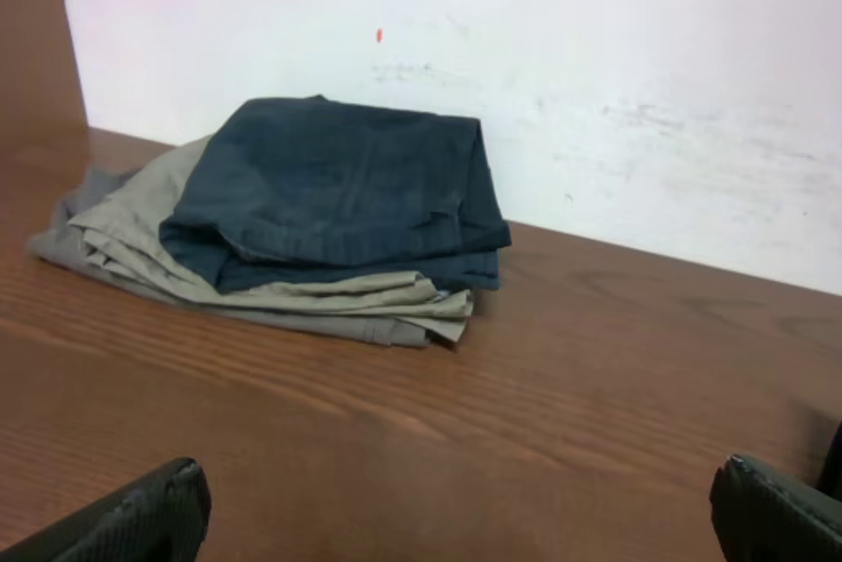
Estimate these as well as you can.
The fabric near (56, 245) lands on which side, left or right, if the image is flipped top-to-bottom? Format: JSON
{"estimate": "left"}
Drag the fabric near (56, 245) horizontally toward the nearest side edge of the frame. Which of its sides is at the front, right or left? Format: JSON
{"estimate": "left"}
